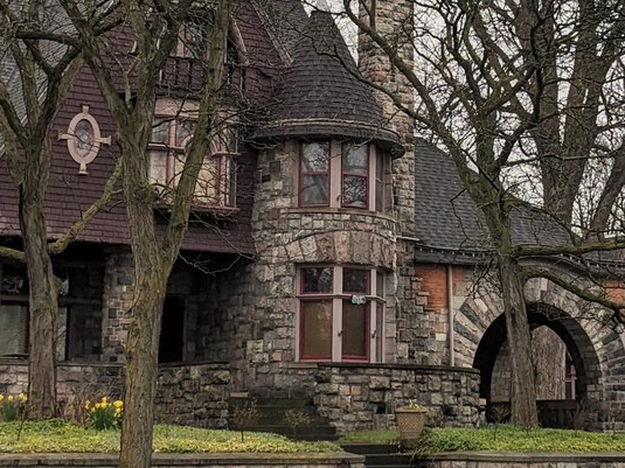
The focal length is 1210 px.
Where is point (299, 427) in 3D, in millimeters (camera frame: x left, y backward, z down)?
(242, -21567, 3407)

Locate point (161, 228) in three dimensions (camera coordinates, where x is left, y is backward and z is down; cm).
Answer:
(302, -2412, -11)

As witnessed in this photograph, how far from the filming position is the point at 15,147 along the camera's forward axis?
68.6 feet

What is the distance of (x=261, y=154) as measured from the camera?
974 inches

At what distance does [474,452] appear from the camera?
18.2 m

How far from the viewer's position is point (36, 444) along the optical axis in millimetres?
14989

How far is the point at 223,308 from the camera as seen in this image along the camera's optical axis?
82.2 ft

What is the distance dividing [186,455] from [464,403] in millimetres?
10206

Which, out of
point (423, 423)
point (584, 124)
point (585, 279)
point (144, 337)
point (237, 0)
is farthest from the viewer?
point (585, 279)

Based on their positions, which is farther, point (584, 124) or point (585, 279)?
point (585, 279)

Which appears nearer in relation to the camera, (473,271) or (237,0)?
(237,0)

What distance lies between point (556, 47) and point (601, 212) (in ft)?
24.8

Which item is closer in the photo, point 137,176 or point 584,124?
point 137,176

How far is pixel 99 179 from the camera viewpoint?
2366 cm

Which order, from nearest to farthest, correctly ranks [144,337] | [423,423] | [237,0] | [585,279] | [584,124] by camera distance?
[144,337], [237,0], [423,423], [584,124], [585,279]

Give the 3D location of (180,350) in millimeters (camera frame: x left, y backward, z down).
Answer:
(2862, -26216, 2533)

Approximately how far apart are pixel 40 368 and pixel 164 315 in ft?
25.9

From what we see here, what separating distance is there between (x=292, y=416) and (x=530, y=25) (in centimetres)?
842

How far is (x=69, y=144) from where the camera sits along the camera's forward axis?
77.0 ft

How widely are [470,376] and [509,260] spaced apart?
160 inches

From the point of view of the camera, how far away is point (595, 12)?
1713 centimetres

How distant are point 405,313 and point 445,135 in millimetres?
5847

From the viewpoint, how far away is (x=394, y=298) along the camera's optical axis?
80.8ft
